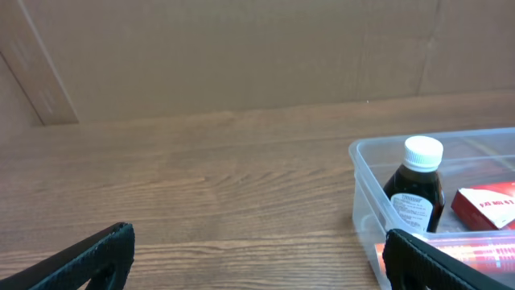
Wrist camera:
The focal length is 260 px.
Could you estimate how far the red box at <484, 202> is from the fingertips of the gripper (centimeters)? The Euclidean distance from the gripper fingertips to the red box at <484, 202> is 29.6cm.
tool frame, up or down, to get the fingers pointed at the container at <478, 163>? In the end effector's frame, pointing straight at the container at <478, 163> requires the gripper to move down.
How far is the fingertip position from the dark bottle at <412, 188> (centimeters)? The dark bottle at <412, 188> is located 19.7cm from the end effector's fingertips.
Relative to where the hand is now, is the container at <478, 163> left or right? Aligning the TCP with the container at <478, 163> requires a shift to the right.
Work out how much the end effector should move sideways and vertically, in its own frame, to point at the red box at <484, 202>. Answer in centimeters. To center the red box at <484, 202> on the tool axis, the gripper moves 23.6cm to the right and 10.0cm down.
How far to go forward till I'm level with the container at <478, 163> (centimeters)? Depth-wise, along the approach, the container at <478, 163> lies in front of the fingers by 18.4cm.
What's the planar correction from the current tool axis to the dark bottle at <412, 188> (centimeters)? The alignment correction needed for the dark bottle at <412, 188> in the gripper's frame is 13.9cm to the right and 6.5cm down.
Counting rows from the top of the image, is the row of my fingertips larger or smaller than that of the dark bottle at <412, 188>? The row number is larger for the fingertips.
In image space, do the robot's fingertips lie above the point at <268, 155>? No.
